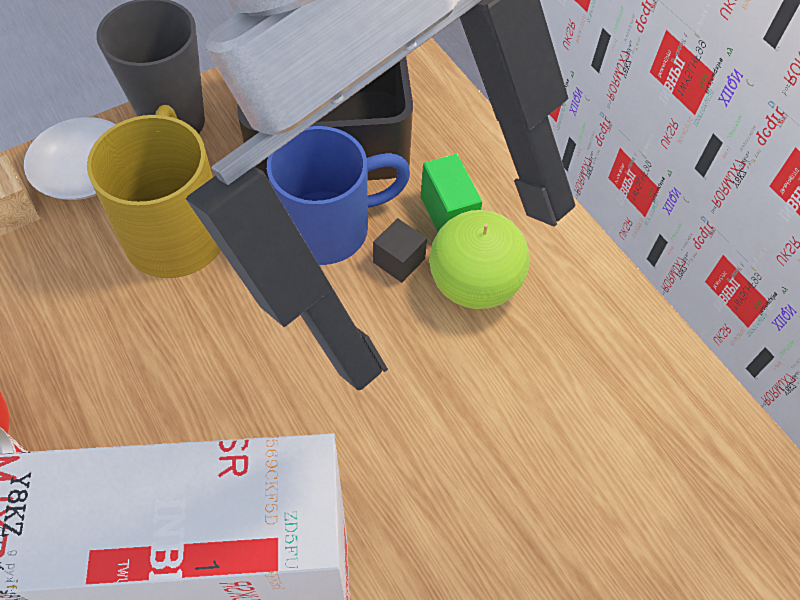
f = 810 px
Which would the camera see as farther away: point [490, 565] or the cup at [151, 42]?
the cup at [151, 42]
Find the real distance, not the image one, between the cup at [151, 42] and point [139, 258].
roughly 193 mm
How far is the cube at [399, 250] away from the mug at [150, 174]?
roughly 210 mm
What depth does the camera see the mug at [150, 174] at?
roughly 647 mm
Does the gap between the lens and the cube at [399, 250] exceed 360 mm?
yes
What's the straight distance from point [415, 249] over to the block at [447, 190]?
roughly 54 mm
